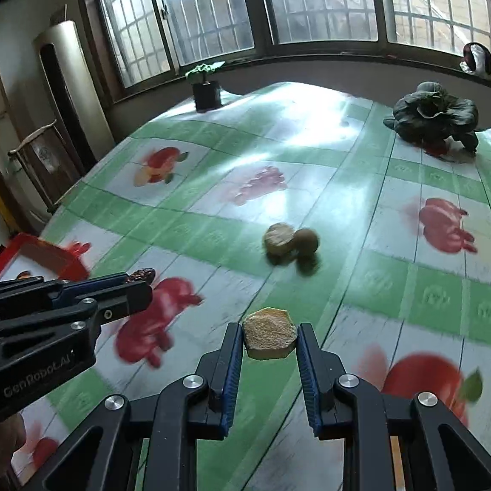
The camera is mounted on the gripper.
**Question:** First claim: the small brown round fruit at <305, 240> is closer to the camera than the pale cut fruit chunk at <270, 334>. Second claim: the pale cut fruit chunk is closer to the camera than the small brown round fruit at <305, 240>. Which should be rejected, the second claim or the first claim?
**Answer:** The first claim.

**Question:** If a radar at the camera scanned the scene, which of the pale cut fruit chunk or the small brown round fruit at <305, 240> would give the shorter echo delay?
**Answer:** The pale cut fruit chunk.

